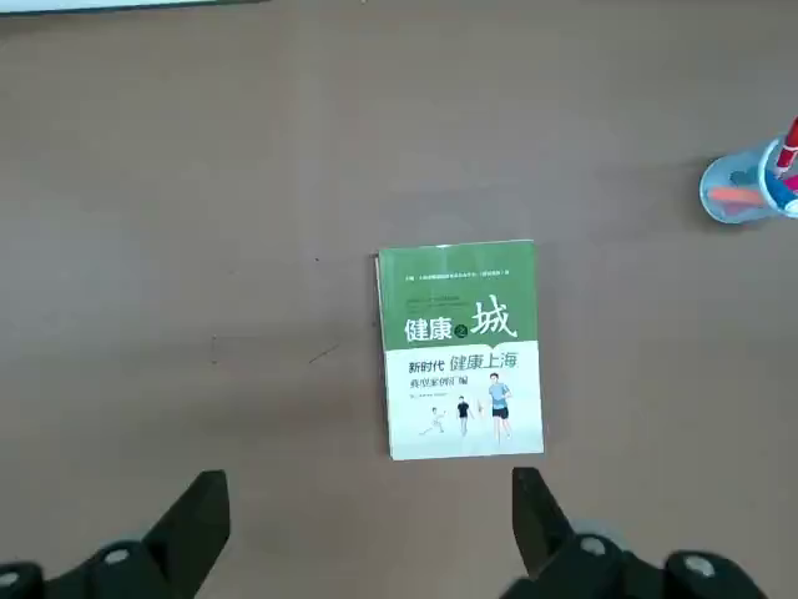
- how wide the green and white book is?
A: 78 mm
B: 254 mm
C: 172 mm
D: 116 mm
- C
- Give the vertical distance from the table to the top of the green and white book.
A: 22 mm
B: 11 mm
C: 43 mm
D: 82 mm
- C
